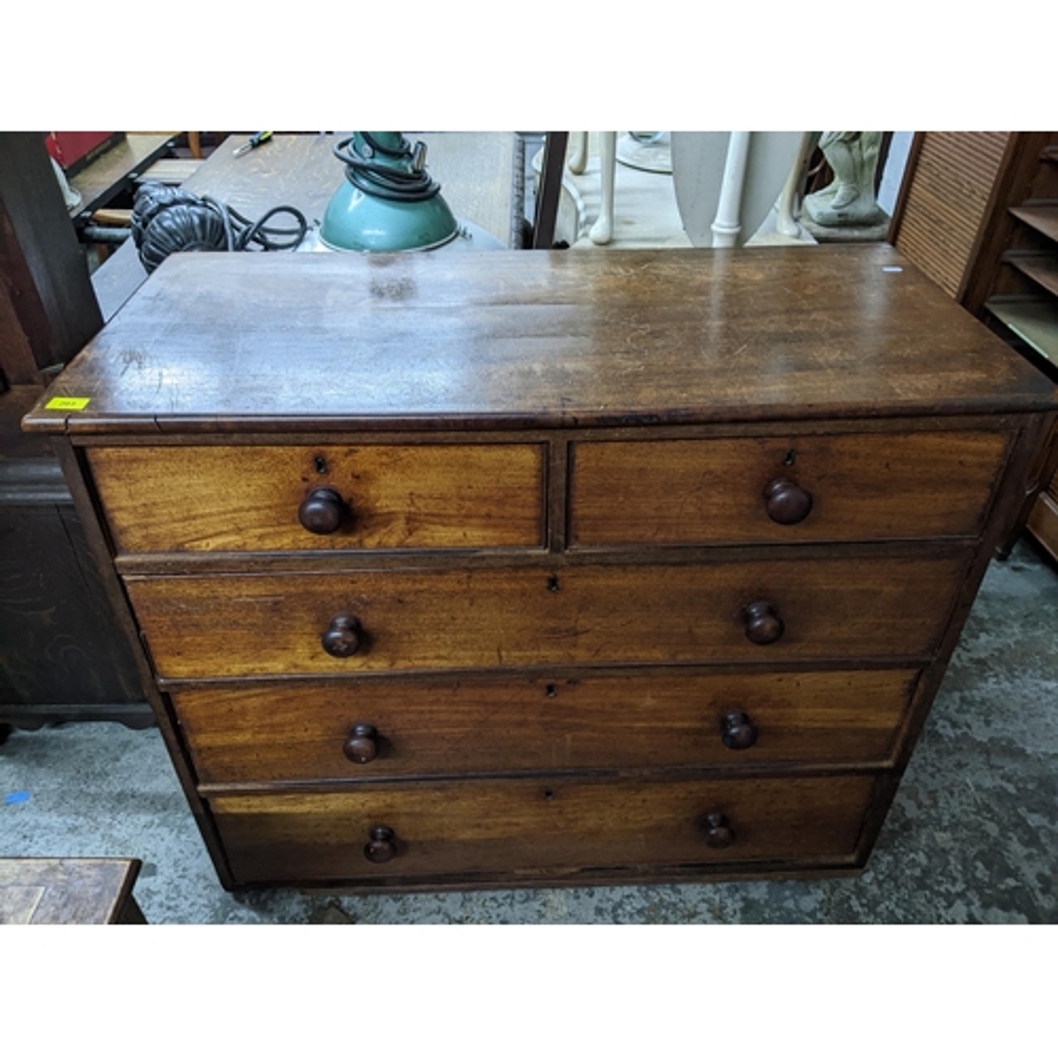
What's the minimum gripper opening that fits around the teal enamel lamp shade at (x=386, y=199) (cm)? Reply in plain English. To fit around the teal enamel lamp shade at (x=386, y=199), the fingers should spread 21.9 cm.
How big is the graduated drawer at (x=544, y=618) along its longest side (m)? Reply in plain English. The maximum extent of the graduated drawer at (x=544, y=618) is roughly 1.025 m.
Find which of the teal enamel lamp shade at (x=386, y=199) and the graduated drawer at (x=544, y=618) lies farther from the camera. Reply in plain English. Between the teal enamel lamp shade at (x=386, y=199) and the graduated drawer at (x=544, y=618), the one lying at greater depth is the teal enamel lamp shade.
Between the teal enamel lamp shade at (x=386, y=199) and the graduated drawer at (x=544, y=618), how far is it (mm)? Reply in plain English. Going straight from the graduated drawer at (x=544, y=618) to the teal enamel lamp shade at (x=386, y=199) covers 772 mm.
